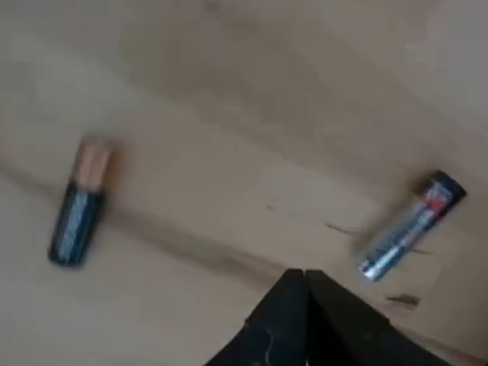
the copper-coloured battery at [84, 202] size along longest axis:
4.9 cm
